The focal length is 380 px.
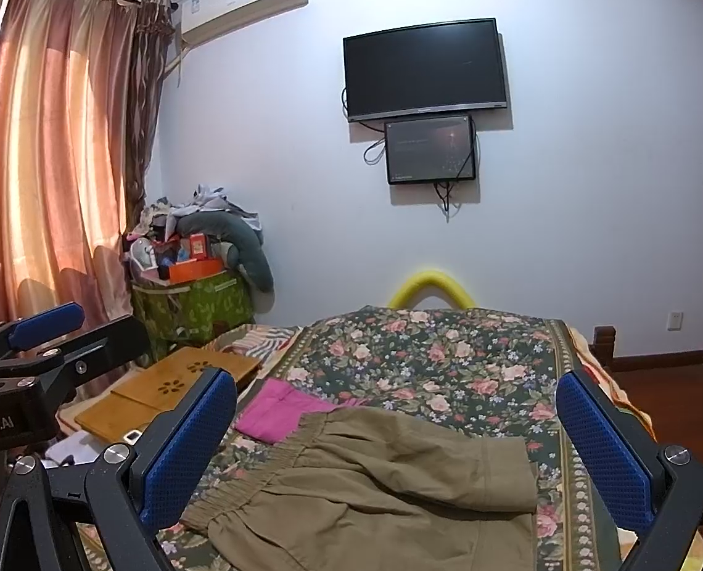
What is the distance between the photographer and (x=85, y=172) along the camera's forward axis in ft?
5.37

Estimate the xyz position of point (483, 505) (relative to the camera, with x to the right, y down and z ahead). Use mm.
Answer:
(146, 261, 373)

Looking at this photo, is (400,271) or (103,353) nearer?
(103,353)

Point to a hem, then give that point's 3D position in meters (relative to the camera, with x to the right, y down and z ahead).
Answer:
(520, 470), at (0.213, 0.245, 0.420)

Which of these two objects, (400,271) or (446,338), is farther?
(400,271)

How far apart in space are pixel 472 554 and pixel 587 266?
157.9cm

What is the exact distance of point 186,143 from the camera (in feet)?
6.95

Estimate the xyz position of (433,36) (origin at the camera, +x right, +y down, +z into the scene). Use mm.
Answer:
(344, -1121, 1424)

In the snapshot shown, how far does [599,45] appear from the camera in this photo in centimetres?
121.4

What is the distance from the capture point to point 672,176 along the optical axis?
1244 mm

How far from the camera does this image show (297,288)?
6.740 feet

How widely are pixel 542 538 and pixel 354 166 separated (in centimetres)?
171.5

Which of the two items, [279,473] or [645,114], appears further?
[645,114]

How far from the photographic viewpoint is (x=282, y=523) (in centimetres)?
33.6

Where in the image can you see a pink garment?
(289, 408)

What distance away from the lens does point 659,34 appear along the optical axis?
106.5 centimetres

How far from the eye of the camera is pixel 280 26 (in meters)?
1.73

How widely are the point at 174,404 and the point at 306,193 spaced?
1.31m

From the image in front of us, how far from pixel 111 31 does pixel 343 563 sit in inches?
107.11
